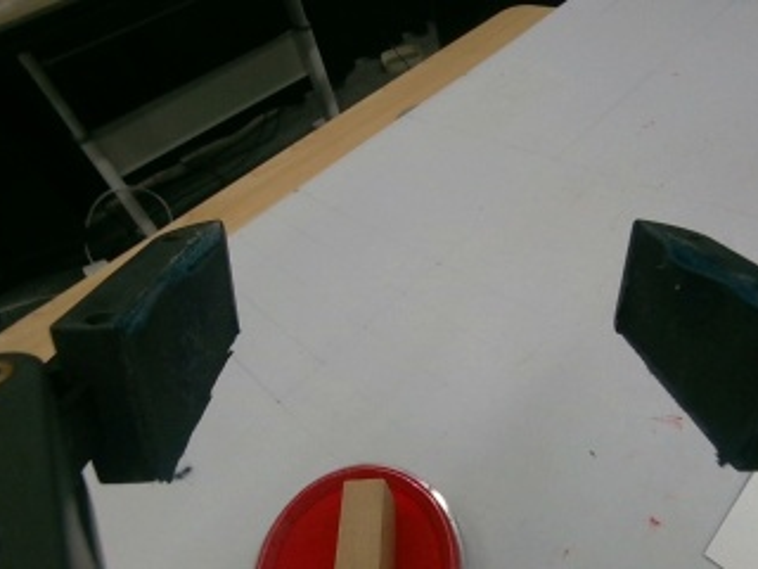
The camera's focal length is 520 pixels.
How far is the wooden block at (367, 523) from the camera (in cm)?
18.0
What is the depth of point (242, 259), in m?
0.350
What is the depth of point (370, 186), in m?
0.377
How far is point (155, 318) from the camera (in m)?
0.074
